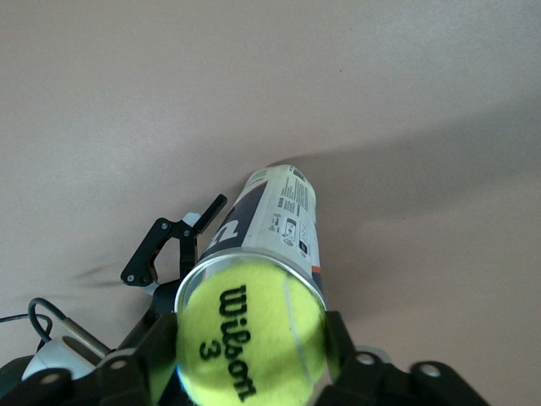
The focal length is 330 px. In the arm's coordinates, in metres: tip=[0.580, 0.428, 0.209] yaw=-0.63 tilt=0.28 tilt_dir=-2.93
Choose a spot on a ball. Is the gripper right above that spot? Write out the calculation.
Ball: at (254, 338)
Where the gripper would land: (250, 323)
Error right in the image: about 0.010 m
Error up in the image: about 0.018 m, ignoring height (the point only appears below the landing spot because of the viewpoint)
Image right, in the arm's axes = (cos(yaw), sin(yaw)) = (cos(-0.63), sin(-0.63)) = (0.808, -0.589)
Image up, in the arm's axes = (-sin(yaw), cos(yaw)) = (0.589, 0.808)
Move = error right * image right + error up * image up = 0.010 * (0.808, -0.589) + 0.018 * (0.589, 0.808) = (0.019, 0.009) m
Goal = tip + move = (0.580, 0.428) + (0.019, 0.009) = (0.599, 0.437) m
Distance to move = sqrt(0.019^2 + 0.009^2) = 0.021 m
Lined up (within 0.02 m)? 0.021 >= 0.02, so no
